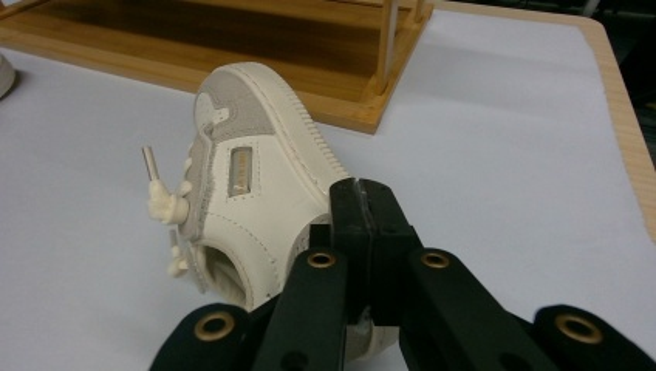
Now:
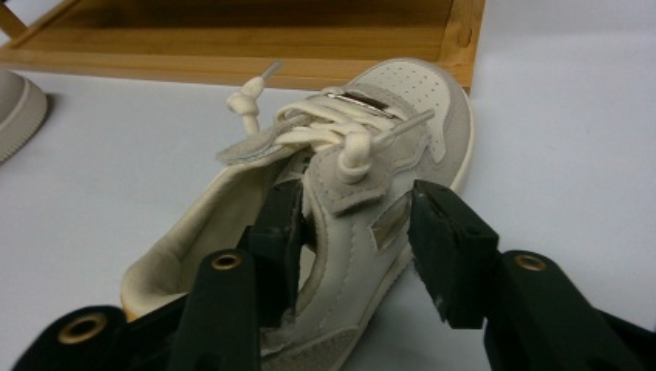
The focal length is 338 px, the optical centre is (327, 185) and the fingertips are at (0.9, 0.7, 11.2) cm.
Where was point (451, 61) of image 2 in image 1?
[367, 103]
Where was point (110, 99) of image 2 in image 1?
[79, 85]
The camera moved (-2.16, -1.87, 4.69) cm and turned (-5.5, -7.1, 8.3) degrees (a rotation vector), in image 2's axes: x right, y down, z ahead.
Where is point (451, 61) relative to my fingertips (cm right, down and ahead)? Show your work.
In image 1: (367, 103)
Lens distortion: small
Without the rotation = (367, 103) rotated by (5.5, 7.1, -8.3) degrees = (397, 57)
Parallax in x = 397 − 451 = -54 px
Pixels from centre = 397 − 327 = 70 px
Depth = (focal length × move right − pixels from centre × move ahead) ÷ parallax = (338 × (-2.16) − 70 × 4.69) ÷ (-54) = (-730.08 − 328.3) ÷ (-54) = -1058.38 ÷ (-54) = 19.6 cm
Right of the camera = (x − centre x) × depth ÷ focal length = (451 − 327) × 19.6 ÷ 338 = 7.2 cm
Down from the camera = (y − centre y) × depth ÷ focal length = (61 − 185) × 19.6 ÷ 338 = -7.2 cm
Offset = (right, down, depth) − fingertips = (7.2, -7.2, 19.6) − (0.9, 0.7, 11.2) = (6.3, -7.9, 8.4) cm
Between the fingers? no
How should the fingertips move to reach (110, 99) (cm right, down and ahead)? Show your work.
In image 1: (79, 85)
Lens distortion: small, but the shift is too small to rely on once the turn is undone
Depth by eye ≈ 26.4 cm
Right of the camera ≈ -17.1 cm
Down from the camera ≈ -6.8 cm
Offset = (right, down, depth) − fingertips = (-17.1, -6.8, 26.4) − (0.9, 0.7, 11.2) = (-18.0, -7.5, 15.2) cm
Between the fingers? no
